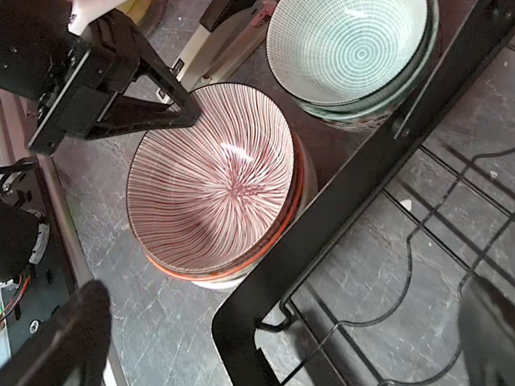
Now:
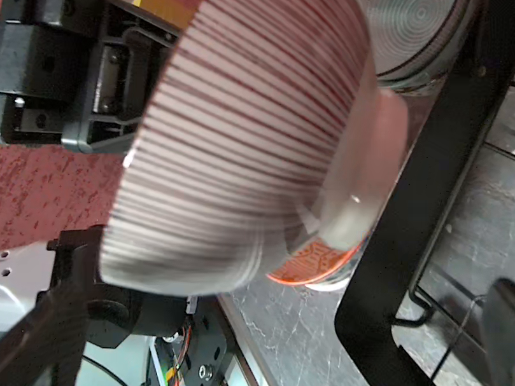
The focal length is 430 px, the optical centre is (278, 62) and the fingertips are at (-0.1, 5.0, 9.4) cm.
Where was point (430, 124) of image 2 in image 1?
[351, 163]
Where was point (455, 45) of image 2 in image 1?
[393, 101]
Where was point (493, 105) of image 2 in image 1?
[399, 159]
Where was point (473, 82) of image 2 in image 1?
[393, 136]
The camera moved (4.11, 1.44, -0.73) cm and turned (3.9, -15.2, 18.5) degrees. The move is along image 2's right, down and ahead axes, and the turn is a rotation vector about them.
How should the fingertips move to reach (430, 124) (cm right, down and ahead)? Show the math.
Match in image 1: (351, 163)
Lens distortion: small
Corrected for the turn = (351, 163) rotated by (-3.9, 15.2, -18.5) degrees = (516, 154)
Parallax in x = 516 − 430 = 86 px
Pixels from centre = 516 − 278 = 238 px
Depth = (focal length × move right − pixels from centre × move ahead) / parallax = (430 × 4.11 − 238 × (-0.73)) / 86 = (1767.3 − (-173.74)) / 86 = 1941.04 / 86 = 22.6 cm
Right of the camera ≈ 8.0 cm
Down from the camera ≈ 3.0 cm
Offset = (right, down, depth) − fingertips = (8.0, 3.0, 22.6) − (-0.1, 5.0, 9.4) = (8.1, -2.0, 13.2) cm
Between the fingers? no
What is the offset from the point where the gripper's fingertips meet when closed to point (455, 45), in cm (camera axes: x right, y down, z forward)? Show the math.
Match in image 1: (393, 101)
Lens distortion: small
Corrected for the turn = (393, 101) rotated by (-3.9, 15.2, -18.5) degrees = (540, 73)
Parallax in x = 540 − 455 = 85 px
Pixels from centre = 540 − 278 = 262 px
Depth = (focal length × move right − pixels from centre × move ahead) / parallax = (430 × 4.11 − 262 × (-0.73)) / 85 = (1767.3 − (-191.26)) / 85 = 1958.56 / 85 = 23.0 cm
Right of the camera = (x − centre x) × depth / focal length = (455 − 278) × 23.0 / 430 = 9.5 cm
Down from the camera = (y − centre y) × depth / focal length = (45 − 62) × 23.0 / 430 = -0.9 cm
Offset = (right, down, depth) − fingertips = (9.5, -0.9, 23.0) − (-0.1, 5.0, 9.4) = (9.6, -5.9, 13.6) cm
Between the fingers? no
